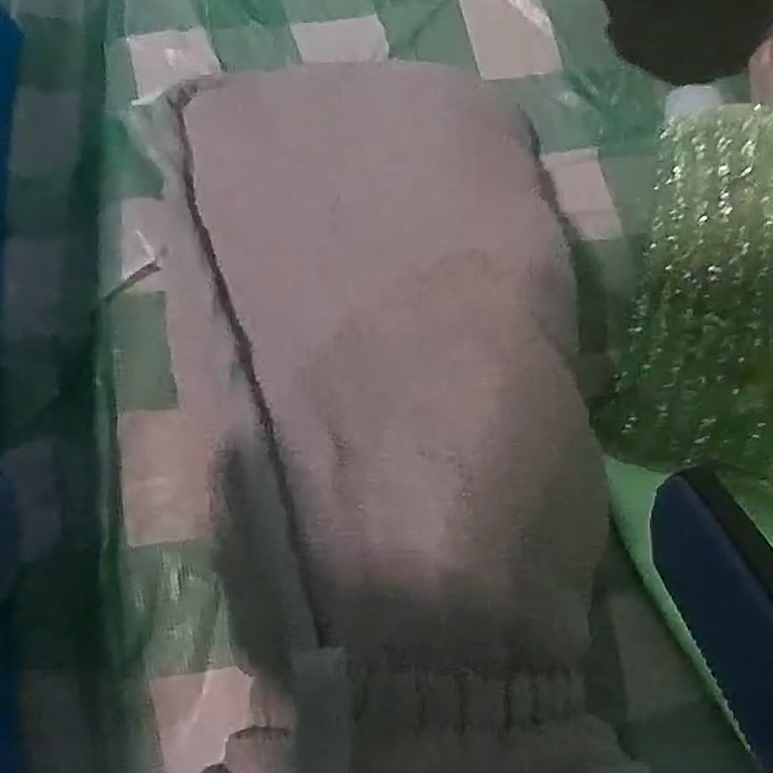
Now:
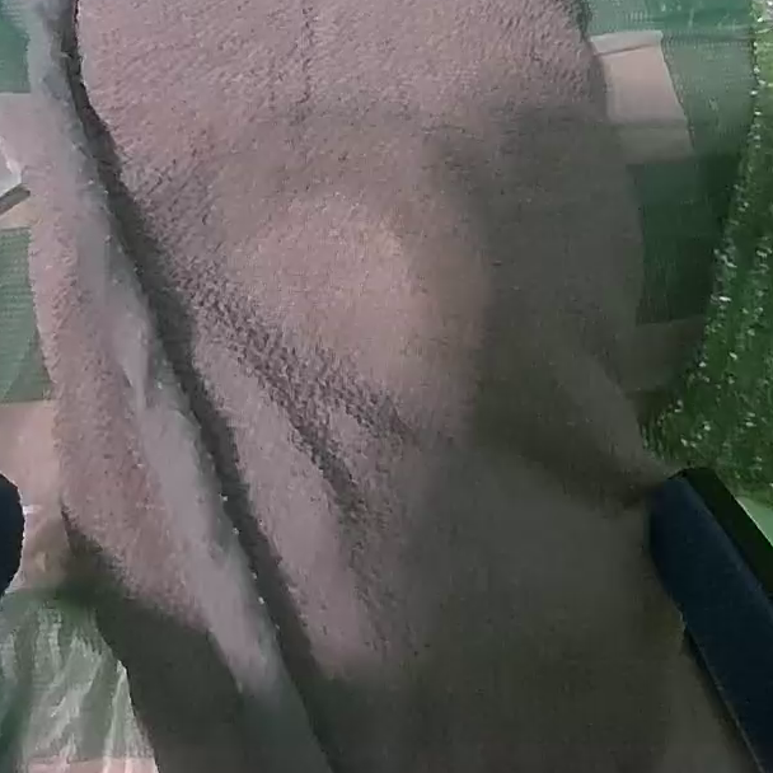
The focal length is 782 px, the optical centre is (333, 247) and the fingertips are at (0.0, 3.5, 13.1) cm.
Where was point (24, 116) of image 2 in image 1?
[154, 215]
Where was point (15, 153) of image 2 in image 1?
[150, 240]
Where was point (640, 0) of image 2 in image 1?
[582, 126]
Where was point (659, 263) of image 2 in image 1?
[596, 310]
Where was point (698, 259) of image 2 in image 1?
[625, 305]
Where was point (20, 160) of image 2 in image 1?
[154, 245]
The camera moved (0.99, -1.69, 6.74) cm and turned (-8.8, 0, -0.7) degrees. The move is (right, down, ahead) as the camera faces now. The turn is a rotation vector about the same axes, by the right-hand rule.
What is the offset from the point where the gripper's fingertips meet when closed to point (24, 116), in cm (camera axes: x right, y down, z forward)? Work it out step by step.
In image 1: (154, 215)
Lens distortion: too large to triangulate
Depth ~ 14.2 cm
Right of the camera ~ -6.0 cm
Down from the camera ~ -2.6 cm
Offset = (right, down, depth) - fingertips = (-6.0, -2.6, 14.2) - (0.0, 3.5, 13.1) = (-6.0, -6.1, 1.1) cm
Would the fingertips close on that exact spot? no
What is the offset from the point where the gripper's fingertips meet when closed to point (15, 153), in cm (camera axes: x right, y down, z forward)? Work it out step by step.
In image 1: (150, 240)
Lens distortion: too large to triangulate
Depth ~ 13.9 cm
Right of the camera ~ -6.0 cm
Down from the camera ~ -1.8 cm
Offset = (right, down, depth) - fingertips = (-6.0, -1.8, 13.9) - (0.0, 3.5, 13.1) = (-6.0, -5.3, 0.8) cm
Would the fingertips close on that exact spot? no
